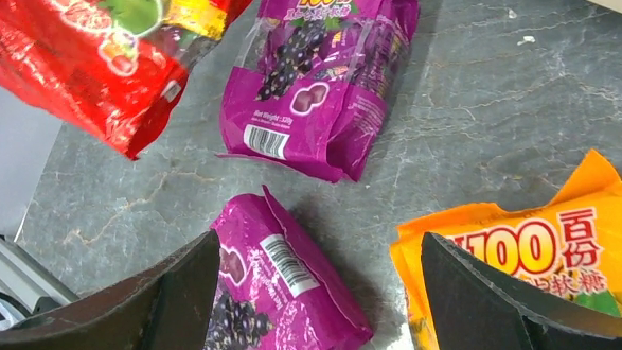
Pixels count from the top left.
In a selfie-style mirrored version of this photo, is the red bag at x=92, y=44 on the left side?
no
Were the red bag at x=92, y=44 exchanged with an item placed at the very middle of the picture, in which direction, left or right, would the red bag at x=92, y=44 be carried?
right
